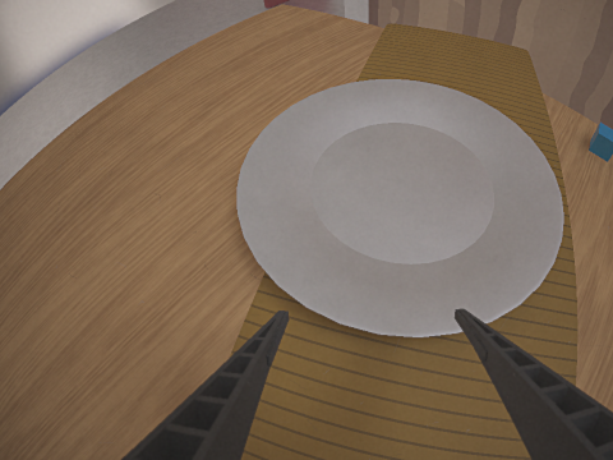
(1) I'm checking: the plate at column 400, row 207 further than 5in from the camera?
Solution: yes
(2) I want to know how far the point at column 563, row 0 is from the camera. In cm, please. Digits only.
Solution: 35.7
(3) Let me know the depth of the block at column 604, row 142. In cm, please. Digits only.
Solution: 22.8
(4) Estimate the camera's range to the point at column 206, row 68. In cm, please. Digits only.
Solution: 40.8
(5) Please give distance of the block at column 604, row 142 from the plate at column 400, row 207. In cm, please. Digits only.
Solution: 23.1
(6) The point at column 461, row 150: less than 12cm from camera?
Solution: no
